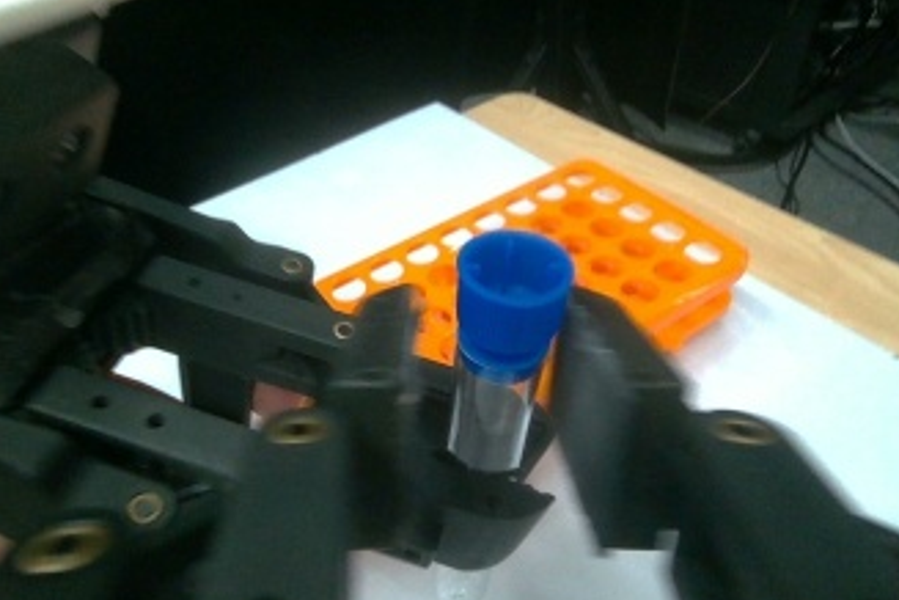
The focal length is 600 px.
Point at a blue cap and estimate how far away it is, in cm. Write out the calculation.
Pixel: (518, 271)
Edge pixels: (457, 304), (564, 304)
Apparent size = 564 − 457 = 107 px
Real size ≈ 1.5 cm
Depth = focal length × real size ÷ apparent size = 600 × 1.5 ÷ 107 = 8.4 cm
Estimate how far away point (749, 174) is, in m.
1.493
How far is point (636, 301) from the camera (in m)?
0.286
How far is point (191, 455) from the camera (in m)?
0.082
